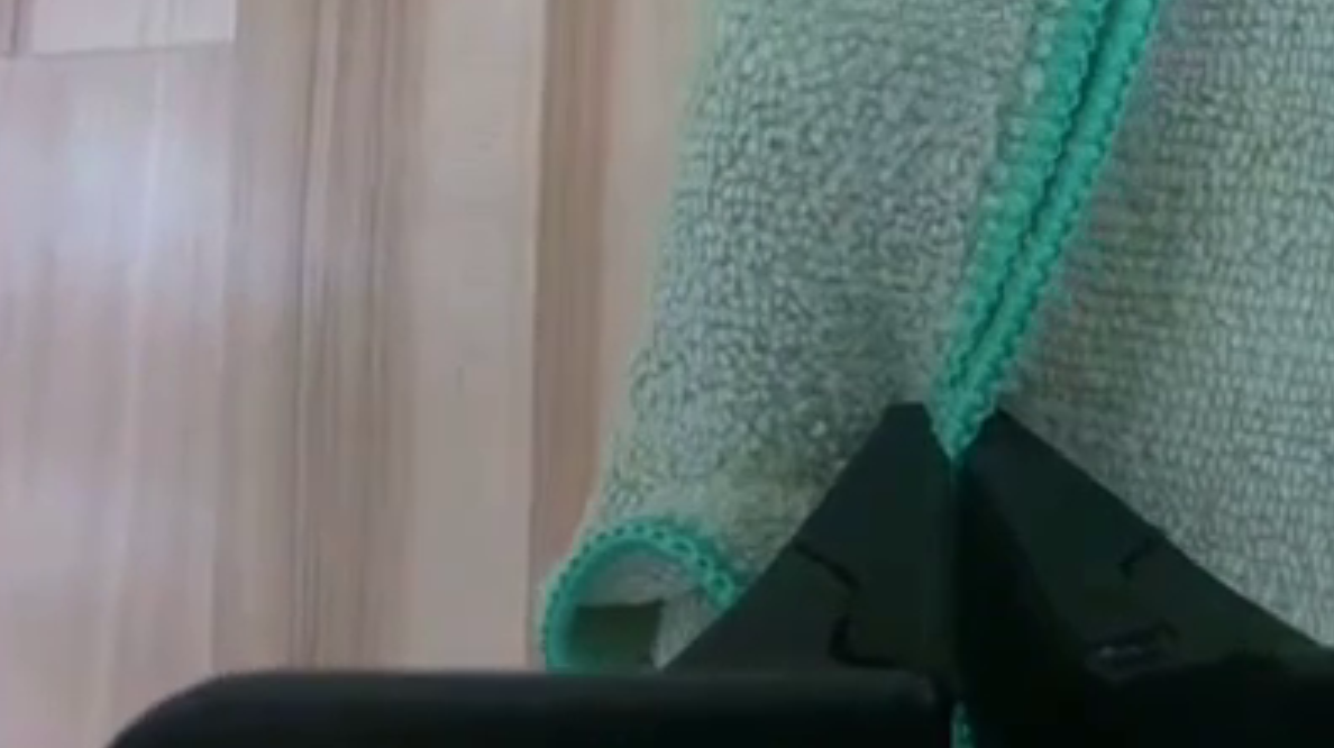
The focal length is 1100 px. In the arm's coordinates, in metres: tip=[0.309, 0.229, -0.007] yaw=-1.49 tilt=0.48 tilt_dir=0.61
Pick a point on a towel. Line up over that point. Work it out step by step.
Towel: at (752, 422)
Where the gripper would land: (931, 439)
Offset right in the image ≈ -0.018 m
Offset up in the image ≈ 0.001 m
Image right, in the arm's axes = (cos(yaw), sin(yaw)) = (cos(-1.49), sin(-1.49)) = (0.081, -0.997)
Image up, in the arm's axes = (-sin(yaw), cos(yaw)) = (0.997, 0.081)
Move = offset right * image right + offset up * image up = -0.018 * (0.081, -0.997) + 0.001 * (0.997, 0.081) = (0.000, 0.018) m
Target = tip + move = (0.309, 0.229) + (0.000, 0.018) = (0.309, 0.247) m
Length of the move = sqrt(0.000^2 + 0.018^2) = 0.018 m
Lined up to begin with (within 0.02 m)? 0.018 < 0.02, so yes
